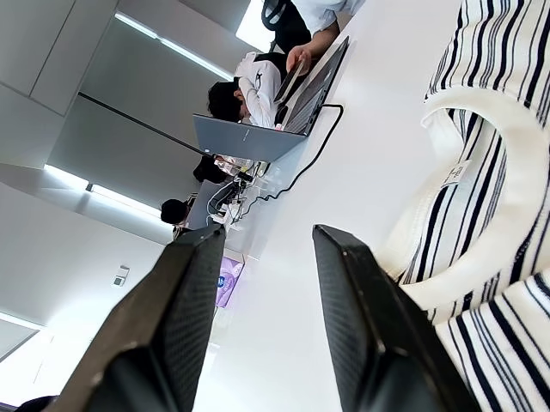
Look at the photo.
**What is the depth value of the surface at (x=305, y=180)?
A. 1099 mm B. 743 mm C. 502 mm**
C

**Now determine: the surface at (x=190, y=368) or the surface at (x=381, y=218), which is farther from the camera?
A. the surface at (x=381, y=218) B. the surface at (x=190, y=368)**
A

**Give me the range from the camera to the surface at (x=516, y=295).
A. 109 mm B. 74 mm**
A

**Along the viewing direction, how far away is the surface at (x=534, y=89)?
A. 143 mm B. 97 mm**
A

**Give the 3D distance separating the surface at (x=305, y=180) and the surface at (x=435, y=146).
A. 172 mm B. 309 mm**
B

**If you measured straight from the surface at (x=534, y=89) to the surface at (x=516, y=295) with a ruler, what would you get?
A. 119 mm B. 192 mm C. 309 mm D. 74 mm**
A

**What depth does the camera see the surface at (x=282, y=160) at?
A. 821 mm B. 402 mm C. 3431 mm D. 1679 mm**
A

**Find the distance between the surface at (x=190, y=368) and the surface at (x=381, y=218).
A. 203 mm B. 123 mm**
A

